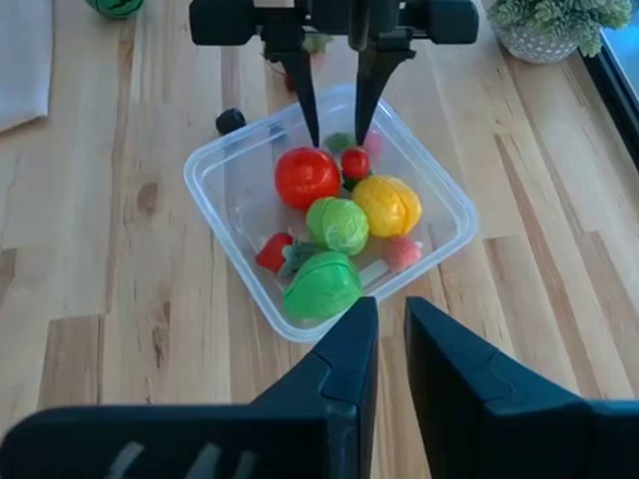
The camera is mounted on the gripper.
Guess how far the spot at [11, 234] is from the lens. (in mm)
roughly 363 mm
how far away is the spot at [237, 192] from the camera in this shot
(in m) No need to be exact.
roughly 0.39 m
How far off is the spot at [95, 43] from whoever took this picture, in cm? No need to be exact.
roughly 45 cm
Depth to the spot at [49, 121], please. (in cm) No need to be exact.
roughly 41 cm
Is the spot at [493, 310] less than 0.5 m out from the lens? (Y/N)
Y
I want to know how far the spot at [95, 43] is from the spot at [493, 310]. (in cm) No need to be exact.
roughly 47 cm
